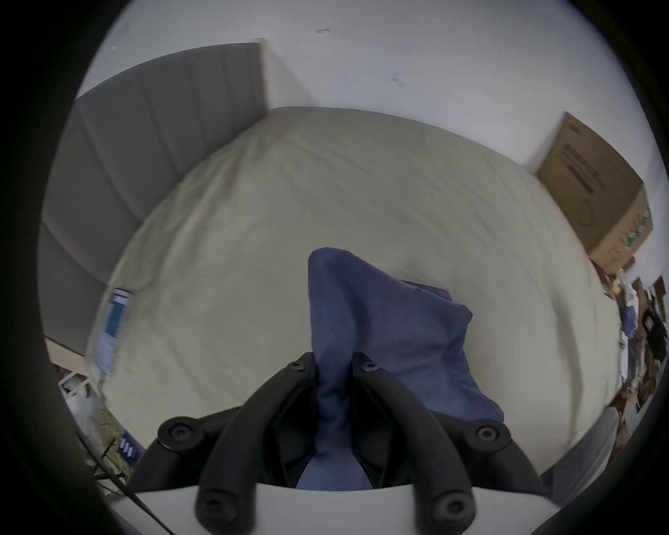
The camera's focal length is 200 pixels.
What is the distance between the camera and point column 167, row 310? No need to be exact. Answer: Approximately 8 inches.
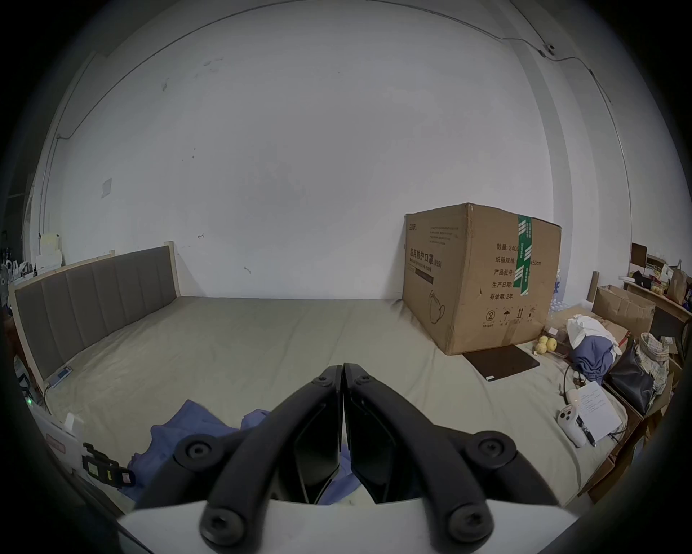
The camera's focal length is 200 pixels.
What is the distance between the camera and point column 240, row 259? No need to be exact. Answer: Approximately 44 inches.
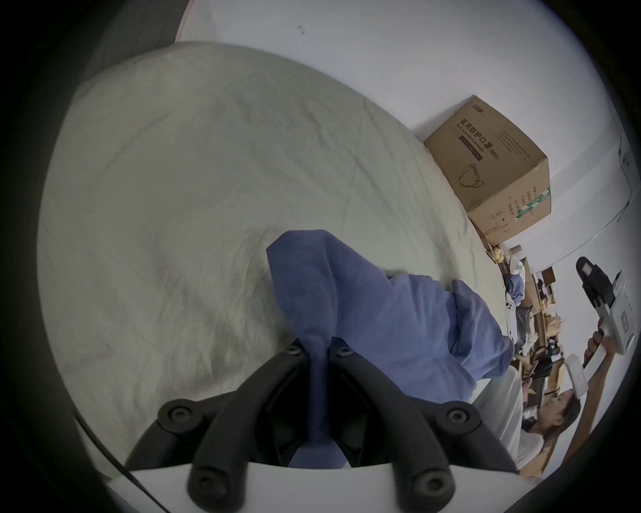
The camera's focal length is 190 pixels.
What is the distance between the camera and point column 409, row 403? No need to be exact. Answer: Approximately 2 inches.
